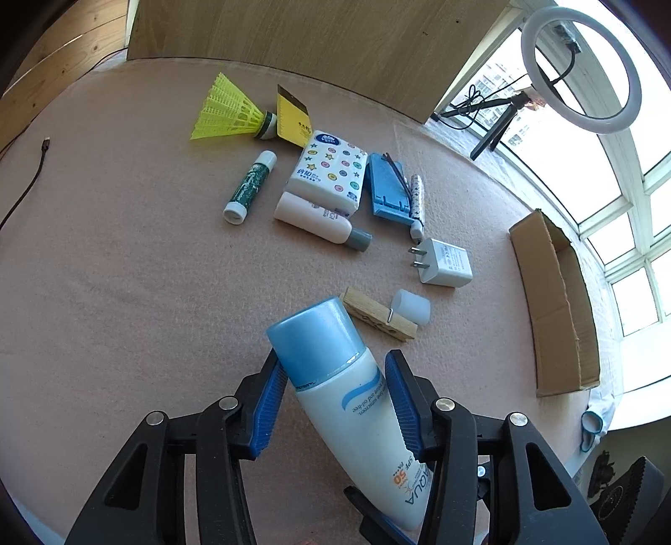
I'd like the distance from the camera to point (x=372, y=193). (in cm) Roughly 22.5 cm.
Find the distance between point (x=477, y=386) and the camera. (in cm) Roughly 19.1 cm.
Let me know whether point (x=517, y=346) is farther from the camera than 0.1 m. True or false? True.
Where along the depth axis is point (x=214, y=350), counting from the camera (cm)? Roughly 13.0 cm.
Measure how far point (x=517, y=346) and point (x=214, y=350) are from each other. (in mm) Roughly 296 mm.
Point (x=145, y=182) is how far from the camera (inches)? Roughly 5.7 in.
